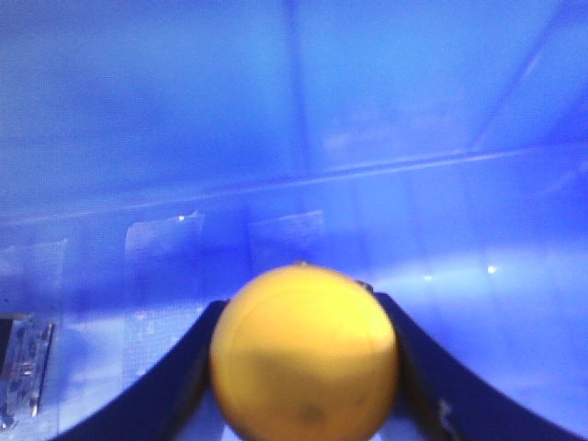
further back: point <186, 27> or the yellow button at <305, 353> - point <186, 27>
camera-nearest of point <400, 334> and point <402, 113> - point <400, 334>
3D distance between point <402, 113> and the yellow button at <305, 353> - 4.0 inches
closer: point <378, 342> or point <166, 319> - point <378, 342>
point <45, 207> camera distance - 7.4 inches
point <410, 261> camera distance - 6.8 inches
